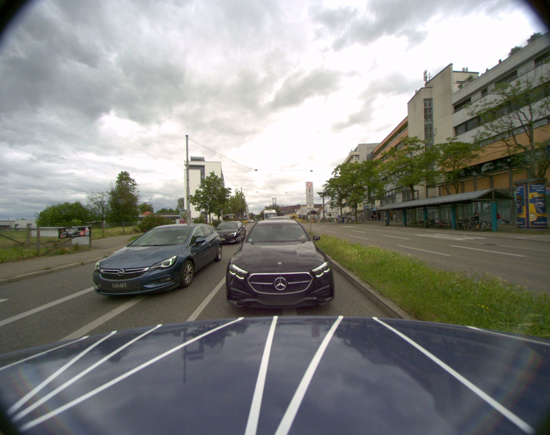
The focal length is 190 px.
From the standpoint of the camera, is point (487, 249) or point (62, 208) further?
point (62, 208)

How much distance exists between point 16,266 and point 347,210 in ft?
244

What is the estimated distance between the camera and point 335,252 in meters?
7.48

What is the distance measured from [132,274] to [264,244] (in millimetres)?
3036

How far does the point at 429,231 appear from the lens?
66.0 ft

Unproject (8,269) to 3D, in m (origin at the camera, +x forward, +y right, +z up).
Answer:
(6.79, -9.40, -1.74)

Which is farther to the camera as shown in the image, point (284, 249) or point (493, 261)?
point (493, 261)

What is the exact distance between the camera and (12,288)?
17.3 feet

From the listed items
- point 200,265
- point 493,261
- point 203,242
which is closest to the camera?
point 200,265

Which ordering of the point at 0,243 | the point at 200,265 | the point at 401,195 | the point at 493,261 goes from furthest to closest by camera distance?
the point at 401,195
the point at 0,243
the point at 493,261
the point at 200,265

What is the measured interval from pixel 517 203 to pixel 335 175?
92.1 ft

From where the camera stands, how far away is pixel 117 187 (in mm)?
45781

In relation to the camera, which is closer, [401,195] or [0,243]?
[0,243]

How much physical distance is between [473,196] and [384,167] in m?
17.6

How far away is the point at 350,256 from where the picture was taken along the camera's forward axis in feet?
19.5

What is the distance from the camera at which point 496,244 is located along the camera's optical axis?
1212 centimetres

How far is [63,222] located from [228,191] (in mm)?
34120

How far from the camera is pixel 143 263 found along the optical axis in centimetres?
400

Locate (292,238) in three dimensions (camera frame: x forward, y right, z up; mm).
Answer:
(6441, 543, -632)

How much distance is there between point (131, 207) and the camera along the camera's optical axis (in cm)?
4737

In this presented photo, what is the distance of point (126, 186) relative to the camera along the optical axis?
47204 mm

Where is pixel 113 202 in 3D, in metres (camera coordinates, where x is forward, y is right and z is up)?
(45.82, -38.49, 4.12)

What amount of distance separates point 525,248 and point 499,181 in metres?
20.3
